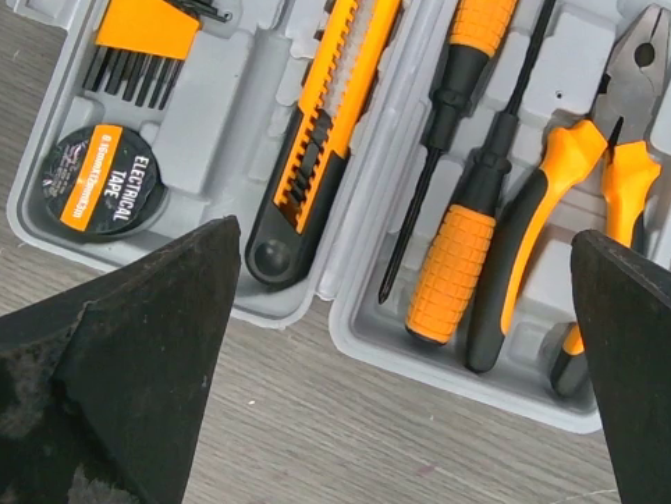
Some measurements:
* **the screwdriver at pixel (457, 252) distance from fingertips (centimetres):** 8.8
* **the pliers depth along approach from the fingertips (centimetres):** 8.3
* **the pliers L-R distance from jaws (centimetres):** right 8.1
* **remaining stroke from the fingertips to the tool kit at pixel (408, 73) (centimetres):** 9.9
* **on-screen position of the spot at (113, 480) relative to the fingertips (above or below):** below
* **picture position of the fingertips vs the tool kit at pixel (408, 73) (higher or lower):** lower
